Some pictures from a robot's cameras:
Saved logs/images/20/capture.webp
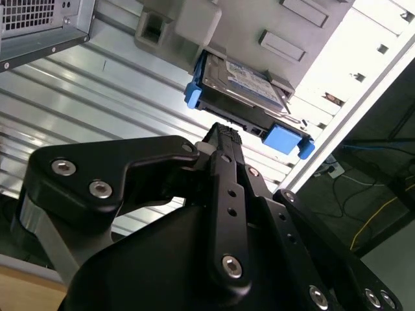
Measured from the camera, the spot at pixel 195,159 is 4 in away.
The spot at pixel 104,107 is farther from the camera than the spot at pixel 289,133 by 7 in.
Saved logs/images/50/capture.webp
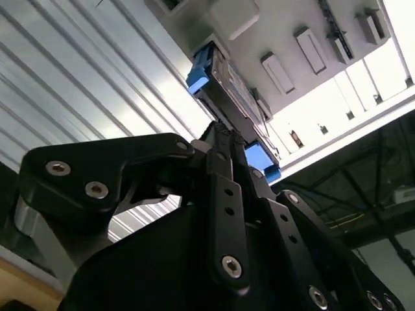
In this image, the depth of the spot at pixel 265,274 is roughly 3 in.
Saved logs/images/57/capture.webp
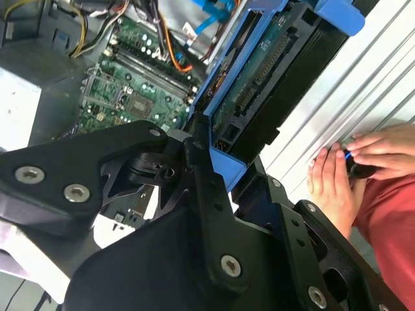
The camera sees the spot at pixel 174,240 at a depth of 3 in.
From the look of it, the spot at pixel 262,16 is 5 in from the camera.
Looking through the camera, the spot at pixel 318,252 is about 4 in away.
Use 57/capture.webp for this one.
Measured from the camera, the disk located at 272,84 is 4 in away.
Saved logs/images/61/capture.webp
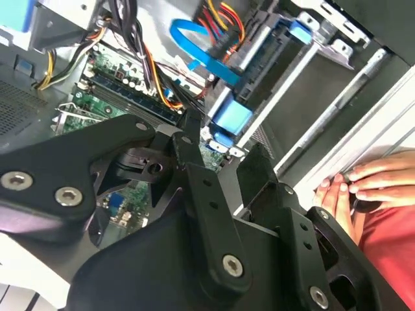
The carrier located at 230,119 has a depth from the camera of 9 in.
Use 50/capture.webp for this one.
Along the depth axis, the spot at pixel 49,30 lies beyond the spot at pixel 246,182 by 8 in.
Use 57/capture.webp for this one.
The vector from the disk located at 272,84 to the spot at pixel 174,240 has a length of 3 in.
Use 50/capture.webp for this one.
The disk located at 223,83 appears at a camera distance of 8 in.
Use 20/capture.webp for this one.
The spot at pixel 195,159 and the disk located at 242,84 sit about 6 in from each other.
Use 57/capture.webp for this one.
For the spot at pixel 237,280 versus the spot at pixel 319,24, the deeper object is the spot at pixel 319,24.
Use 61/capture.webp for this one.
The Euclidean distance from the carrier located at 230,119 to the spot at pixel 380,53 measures 5 in.
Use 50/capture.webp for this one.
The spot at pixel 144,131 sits 16 in from the camera.
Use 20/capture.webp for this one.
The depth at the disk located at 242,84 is 9 in.
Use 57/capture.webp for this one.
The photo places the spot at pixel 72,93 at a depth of 16 in.
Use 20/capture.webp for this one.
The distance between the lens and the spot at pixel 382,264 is 62 in.
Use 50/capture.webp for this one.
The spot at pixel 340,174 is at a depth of 54 in.
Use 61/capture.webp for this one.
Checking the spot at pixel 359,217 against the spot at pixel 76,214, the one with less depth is the spot at pixel 76,214.
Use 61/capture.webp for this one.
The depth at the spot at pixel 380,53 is 7 in.
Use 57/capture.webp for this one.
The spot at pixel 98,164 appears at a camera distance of 3 in.
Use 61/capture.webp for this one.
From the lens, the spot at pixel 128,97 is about 13 in away.
